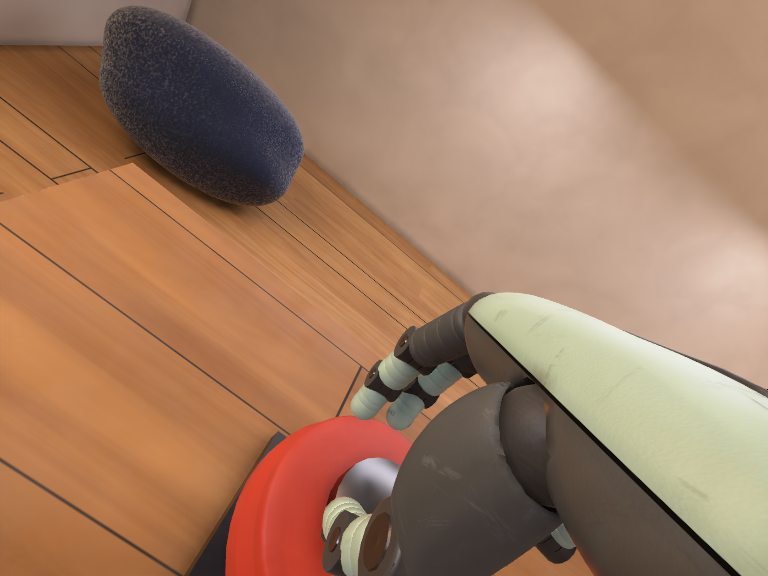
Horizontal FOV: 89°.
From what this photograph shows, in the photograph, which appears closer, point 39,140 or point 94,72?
point 39,140

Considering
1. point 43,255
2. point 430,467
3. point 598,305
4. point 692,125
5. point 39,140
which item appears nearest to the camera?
point 430,467

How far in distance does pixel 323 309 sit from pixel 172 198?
3.691 ft

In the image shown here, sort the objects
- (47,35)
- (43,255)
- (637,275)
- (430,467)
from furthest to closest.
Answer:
(637,275)
(47,35)
(43,255)
(430,467)

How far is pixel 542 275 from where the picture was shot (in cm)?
209.6

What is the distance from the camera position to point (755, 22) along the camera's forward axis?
1.39 meters

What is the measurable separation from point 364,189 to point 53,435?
2.02 metres

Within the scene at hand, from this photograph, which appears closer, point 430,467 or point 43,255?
point 430,467

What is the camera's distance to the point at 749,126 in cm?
154.2

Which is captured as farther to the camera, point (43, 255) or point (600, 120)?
point (600, 120)

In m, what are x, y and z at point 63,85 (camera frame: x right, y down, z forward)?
(-1.138, -0.719, 1.382)

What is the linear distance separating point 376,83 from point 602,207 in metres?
1.22

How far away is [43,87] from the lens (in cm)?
132.3

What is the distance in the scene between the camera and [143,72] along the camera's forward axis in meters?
1.21

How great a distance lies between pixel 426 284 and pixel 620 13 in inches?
53.23

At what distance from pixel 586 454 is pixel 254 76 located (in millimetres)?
1551

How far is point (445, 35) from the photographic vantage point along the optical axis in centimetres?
167.1

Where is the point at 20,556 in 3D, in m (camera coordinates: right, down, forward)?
(-0.164, 0.121, 0.176)

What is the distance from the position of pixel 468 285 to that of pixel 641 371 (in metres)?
2.24

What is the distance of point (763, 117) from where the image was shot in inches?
59.72

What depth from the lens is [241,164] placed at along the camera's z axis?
1.31 meters

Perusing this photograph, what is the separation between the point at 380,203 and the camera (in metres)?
2.15

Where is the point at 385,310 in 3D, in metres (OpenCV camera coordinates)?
(0.007, 0.098, 1.698)
